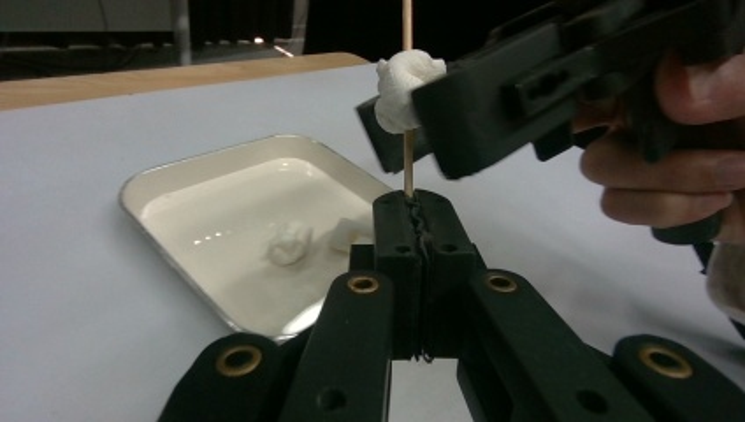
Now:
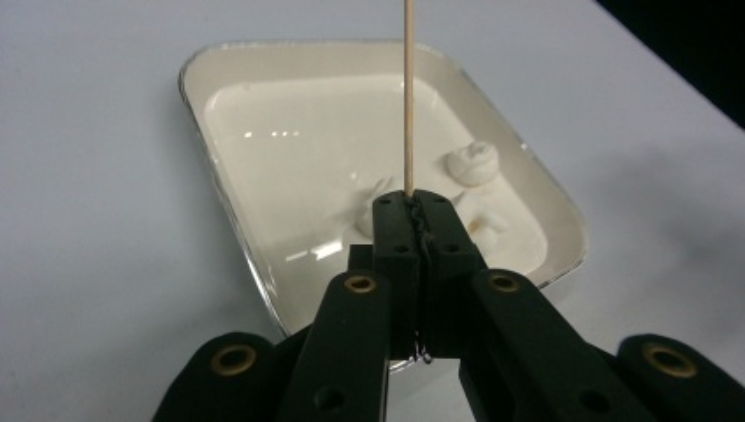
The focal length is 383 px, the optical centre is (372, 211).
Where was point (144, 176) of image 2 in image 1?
[110, 271]
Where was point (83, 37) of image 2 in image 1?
[32, 194]
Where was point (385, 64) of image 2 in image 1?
[269, 153]
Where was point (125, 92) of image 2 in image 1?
[77, 222]
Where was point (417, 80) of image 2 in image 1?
[292, 158]
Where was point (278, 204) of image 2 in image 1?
[213, 263]
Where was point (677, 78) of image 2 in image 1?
hidden
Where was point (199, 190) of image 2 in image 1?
[153, 270]
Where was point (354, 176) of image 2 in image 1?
[263, 232]
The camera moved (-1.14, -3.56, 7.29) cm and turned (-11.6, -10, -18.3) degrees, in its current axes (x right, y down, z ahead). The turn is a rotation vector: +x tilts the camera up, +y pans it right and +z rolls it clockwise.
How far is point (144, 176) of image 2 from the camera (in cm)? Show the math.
In image 1: (110, 271)
Lens distortion: small
Without the rotation = (110, 271) rotated by (11.6, 10, 18.3) degrees = (203, 124)
Shift in x = 203 - 144 = 59 px
Pixels from centre = 203 - 372 = -169 px
Depth = (focal length * move right - pixels from centre * move ahead) / shift = (383 * (-1.14) - (-169) * 7.29) / 59 = (-436.62 - (-1232.01)) / 59 = 795.39 / 59 = 13.5 cm
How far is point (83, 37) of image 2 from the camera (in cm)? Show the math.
In image 1: (32, 194)
Lens distortion: small
Without the rotation = (32, 194) rotated by (11.6, 10, 18.3) degrees = (153, 33)
Shift in x = 153 - 83 = 70 px
Pixels from centre = 153 - 372 = -219 px
Depth = (focal length * move right - pixels from centre * move ahead) / shift = (383 * (-1.14) - (-219) * 7.29) / 70 = (-436.62 - (-1596.51)) / 70 = 1159.89 / 70 = 16.6 cm
